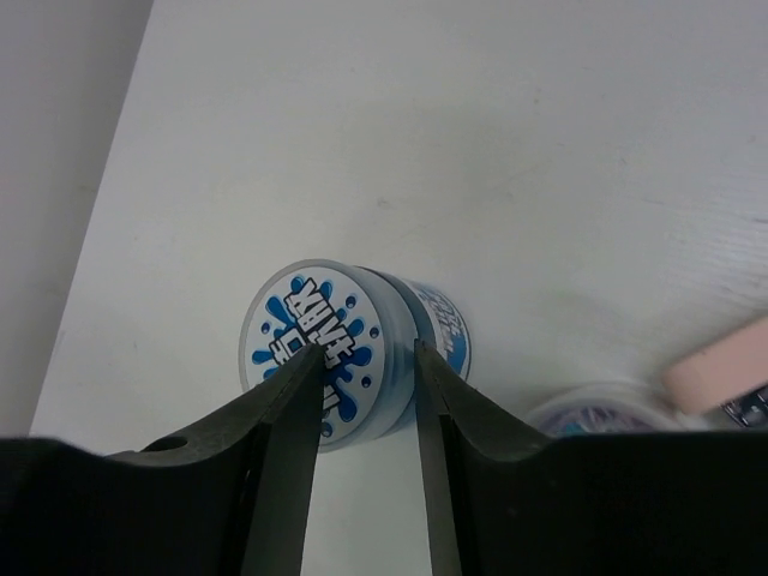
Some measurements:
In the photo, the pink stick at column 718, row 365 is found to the right of the gripper.
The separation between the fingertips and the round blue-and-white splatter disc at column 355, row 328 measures 1 cm.
